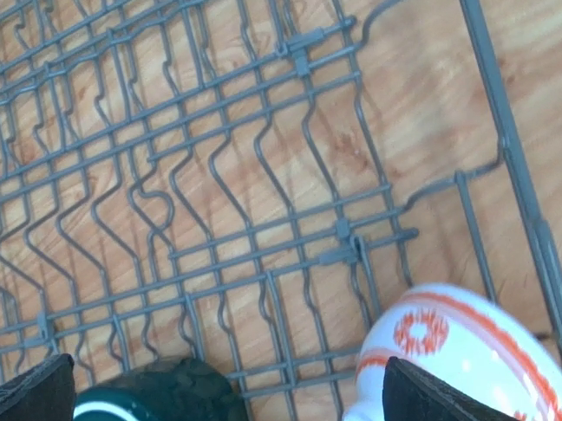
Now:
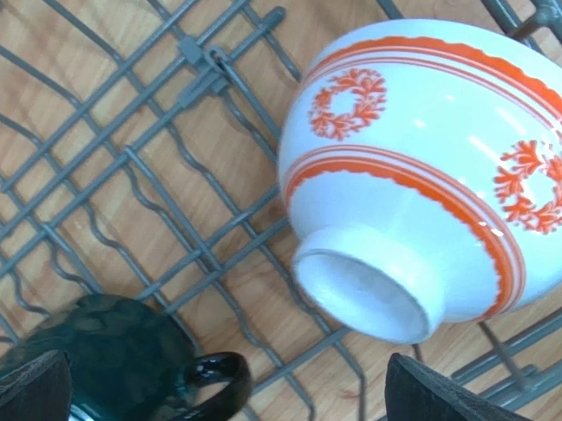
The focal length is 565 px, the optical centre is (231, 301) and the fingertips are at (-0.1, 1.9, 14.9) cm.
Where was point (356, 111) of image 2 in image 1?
[424, 340]
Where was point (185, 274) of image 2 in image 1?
[267, 375]
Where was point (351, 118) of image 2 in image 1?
[419, 343]
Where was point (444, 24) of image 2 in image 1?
[502, 314]
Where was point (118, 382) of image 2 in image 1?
out of view
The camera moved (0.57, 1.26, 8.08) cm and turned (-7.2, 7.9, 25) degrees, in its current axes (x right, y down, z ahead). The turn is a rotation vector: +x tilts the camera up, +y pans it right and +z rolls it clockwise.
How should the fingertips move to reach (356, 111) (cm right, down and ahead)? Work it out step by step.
Same point in image 1: (424, 340)
Lens distortion: small
Corrected for the turn = (424, 340) rotated by (7.2, -7.9, -25) degrees = (327, 204)
Shift in y = 204 - 111 = 93 px
Pixels from centre = 204 - 301 = -97 px
Depth = (focal length * move down - pixels from centre * move ahead) / shift = (565 * 1.26 - (-97) * 8.08) / 93 = (711.9 - (-783.76)) / 93 = 1495.66 / 93 = 16.1 cm
Right of the camera = (x - centre x) * depth / focal length = (356 - 231) * 16.1 / 565 = 3.6 cm
Down from the camera = (y - centre y) * depth / focal length = (111 - 301) * 16.1 / 565 = -5.4 cm
From the fingertips = (right, down, depth) - fingertips = (3.6, -5.4, 16.1) - (-0.1, 1.9, 14.9) = (3.7, -7.3, 1.2) cm
Between the fingers? no
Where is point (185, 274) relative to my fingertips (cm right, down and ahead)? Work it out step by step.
Same point in image 1: (267, 375)
Lens distortion: small
Corrected for the turn = (267, 375) rotated by (7.2, -7.9, -25) degrees = (204, 300)
Shift in y = 300 - 274 = 26 px
Pixels from centre = 300 - 301 = -1 px
Depth = (focal length * move down - pixels from centre * move ahead) / shift = (565 * 1.26 - (-1) * 8.08) / 26 = (711.9 - (-8.08)) / 26 = 719.98 / 26 = 27.7 cm
Right of the camera = (x - centre x) * depth / focal length = (185 - 231) * 27.7 / 565 = -2.3 cm
Down from the camera = (y - centre y) * depth / focal length = (274 - 301) * 27.7 / 565 = -1.3 cm
From the fingertips = (right, down, depth) - fingertips = (-2.3, -1.3, 27.7) - (-0.1, 1.9, 14.9) = (-2.2, -3.2, 12.8) cm
Between the fingers? no
